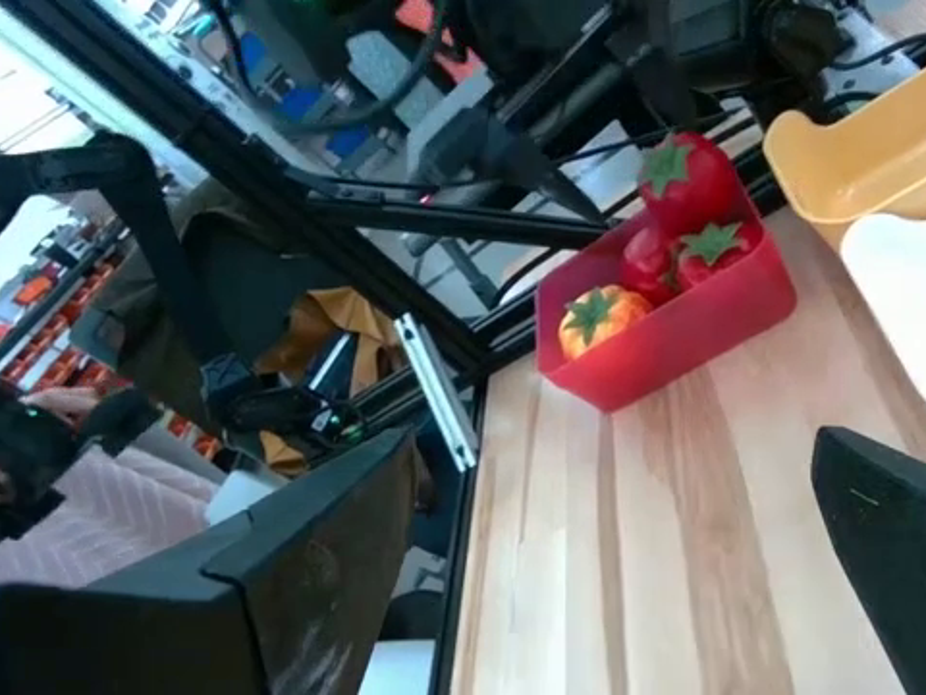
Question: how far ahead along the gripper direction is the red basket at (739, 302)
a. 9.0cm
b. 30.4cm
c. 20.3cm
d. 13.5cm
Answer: b

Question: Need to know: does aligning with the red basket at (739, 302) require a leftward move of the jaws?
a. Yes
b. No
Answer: b

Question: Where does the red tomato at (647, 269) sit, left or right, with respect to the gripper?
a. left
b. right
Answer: b

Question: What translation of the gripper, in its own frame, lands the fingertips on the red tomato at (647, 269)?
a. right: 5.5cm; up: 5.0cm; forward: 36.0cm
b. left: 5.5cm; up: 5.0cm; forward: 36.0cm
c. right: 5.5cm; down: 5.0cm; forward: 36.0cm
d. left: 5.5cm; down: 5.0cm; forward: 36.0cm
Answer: c

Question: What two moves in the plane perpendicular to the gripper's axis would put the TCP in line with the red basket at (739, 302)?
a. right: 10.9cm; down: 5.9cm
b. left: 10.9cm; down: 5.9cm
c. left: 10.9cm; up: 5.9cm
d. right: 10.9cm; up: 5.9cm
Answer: a

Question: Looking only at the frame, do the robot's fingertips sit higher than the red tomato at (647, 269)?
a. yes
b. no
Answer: b

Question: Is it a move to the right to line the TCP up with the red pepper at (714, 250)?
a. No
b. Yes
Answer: b

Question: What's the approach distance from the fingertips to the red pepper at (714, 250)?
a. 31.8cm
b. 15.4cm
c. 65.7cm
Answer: a

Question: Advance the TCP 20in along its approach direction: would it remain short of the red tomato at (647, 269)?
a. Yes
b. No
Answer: b

